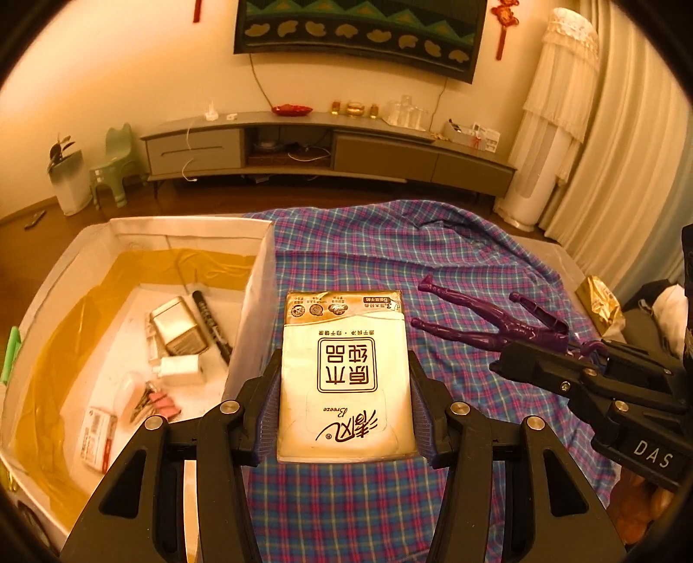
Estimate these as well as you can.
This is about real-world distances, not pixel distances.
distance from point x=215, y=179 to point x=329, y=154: 775mm
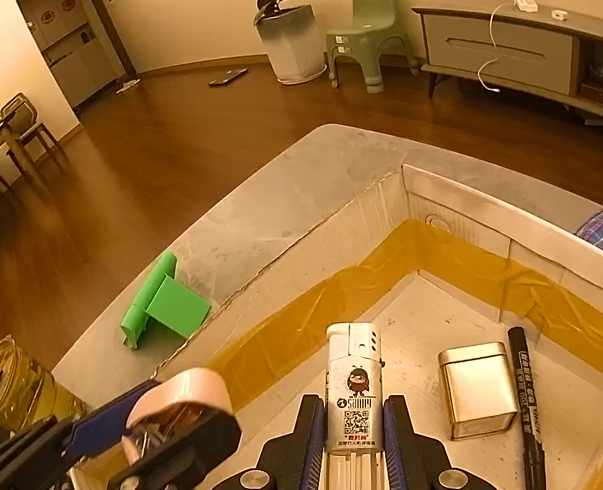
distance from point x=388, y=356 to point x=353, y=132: 377mm
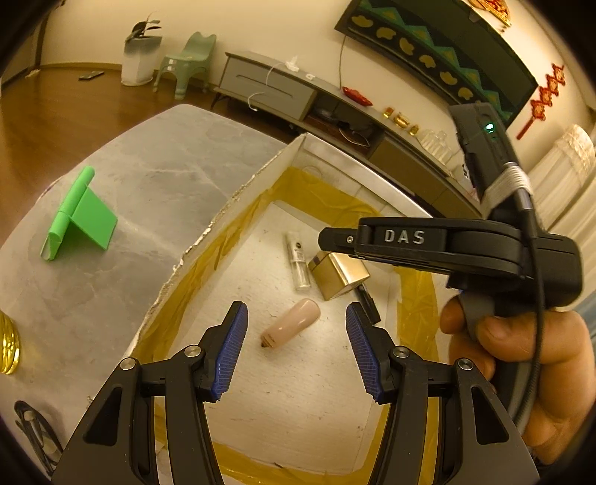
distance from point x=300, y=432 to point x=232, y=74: 1664mm
